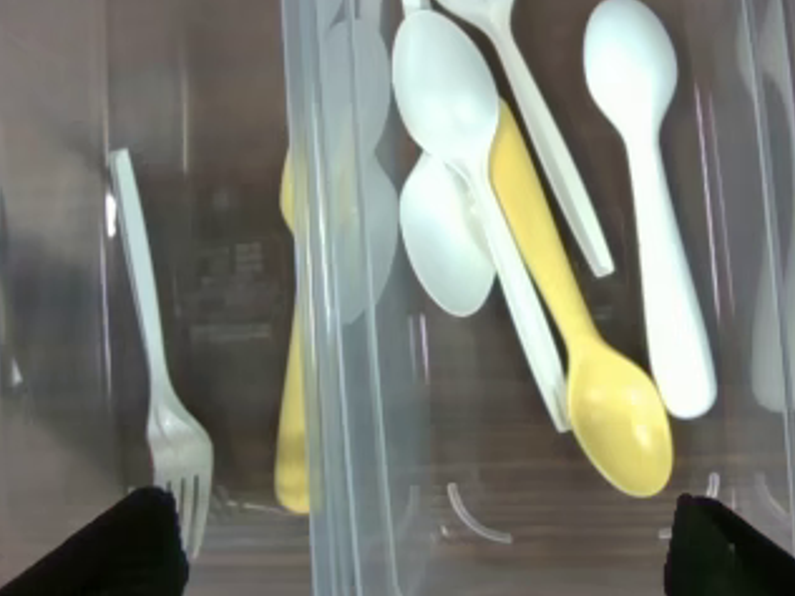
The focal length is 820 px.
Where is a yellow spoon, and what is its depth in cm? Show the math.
Location: (612, 401)
Endpoints: (500, 123), (649, 494)
Size in the image = √((649 - 500)² + (494 - 123)²) = 400 px
Real size ≈ 14.4 cm
Depth = focal length × real size / size in the image = 820 × 14.4 / 400 = 29.5 cm
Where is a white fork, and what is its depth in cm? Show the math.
Location: (182, 446)
Endpoints: (126, 151), (199, 550)
Size in the image = √((199 - 126)² + (550 - 151)²) = 406 px
Real size ≈ 16.7 cm
Depth = focal length × real size / size in the image = 820 × 16.7 / 406 = 33.7 cm
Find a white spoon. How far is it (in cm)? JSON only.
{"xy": [627, 56], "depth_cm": 30.2}
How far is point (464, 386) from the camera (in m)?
0.316
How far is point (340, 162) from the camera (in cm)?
29.8
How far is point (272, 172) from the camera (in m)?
0.336
